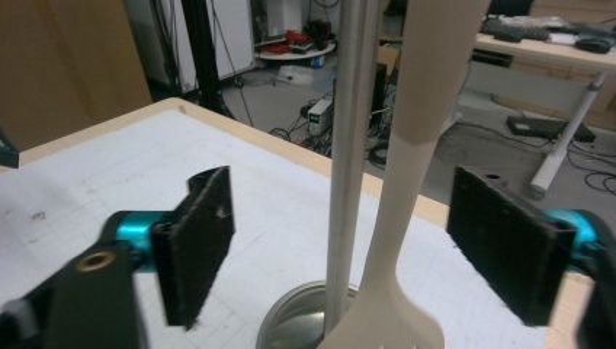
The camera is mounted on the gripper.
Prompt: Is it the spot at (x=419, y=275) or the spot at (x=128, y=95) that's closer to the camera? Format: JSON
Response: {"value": "spot at (x=419, y=275)"}

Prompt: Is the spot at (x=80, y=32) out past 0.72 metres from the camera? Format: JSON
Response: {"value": true}

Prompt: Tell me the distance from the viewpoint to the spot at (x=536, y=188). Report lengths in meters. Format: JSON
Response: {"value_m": 1.41}

